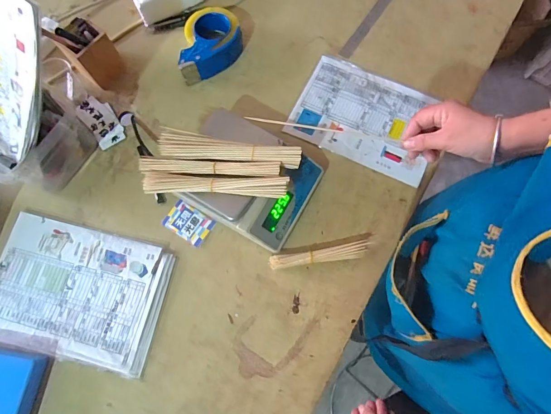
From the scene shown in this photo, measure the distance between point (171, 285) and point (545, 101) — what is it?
1887 millimetres

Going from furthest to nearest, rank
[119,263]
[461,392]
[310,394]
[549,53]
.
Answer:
[549,53] > [119,263] > [310,394] > [461,392]

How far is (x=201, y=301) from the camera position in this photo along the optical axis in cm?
62.2

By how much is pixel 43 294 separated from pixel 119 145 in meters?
0.321

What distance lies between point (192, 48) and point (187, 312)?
537 millimetres

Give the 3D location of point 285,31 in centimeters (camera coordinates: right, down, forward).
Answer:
(2.3, -41.1, 79.6)

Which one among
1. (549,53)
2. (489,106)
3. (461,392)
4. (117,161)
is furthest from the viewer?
(489,106)

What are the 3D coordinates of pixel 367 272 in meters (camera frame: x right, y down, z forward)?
(0.168, 0.119, 0.621)

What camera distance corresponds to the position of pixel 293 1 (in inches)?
32.09

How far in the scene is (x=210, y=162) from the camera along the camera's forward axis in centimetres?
59.7

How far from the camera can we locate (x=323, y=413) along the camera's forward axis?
120.3cm

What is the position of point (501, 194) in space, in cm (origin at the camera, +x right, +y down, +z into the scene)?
(26.2, -1.5, 39.2)

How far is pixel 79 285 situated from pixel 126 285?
3.57 inches

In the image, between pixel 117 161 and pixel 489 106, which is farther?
pixel 489 106

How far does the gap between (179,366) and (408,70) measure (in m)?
0.772

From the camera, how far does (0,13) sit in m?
0.500

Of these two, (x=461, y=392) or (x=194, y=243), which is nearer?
(x=461, y=392)

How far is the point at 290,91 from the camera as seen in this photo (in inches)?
29.08

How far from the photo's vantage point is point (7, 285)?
2.079ft

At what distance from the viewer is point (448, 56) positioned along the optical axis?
785mm

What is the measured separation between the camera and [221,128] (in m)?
0.661

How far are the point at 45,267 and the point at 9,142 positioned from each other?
240mm

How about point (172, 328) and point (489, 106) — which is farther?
point (489, 106)
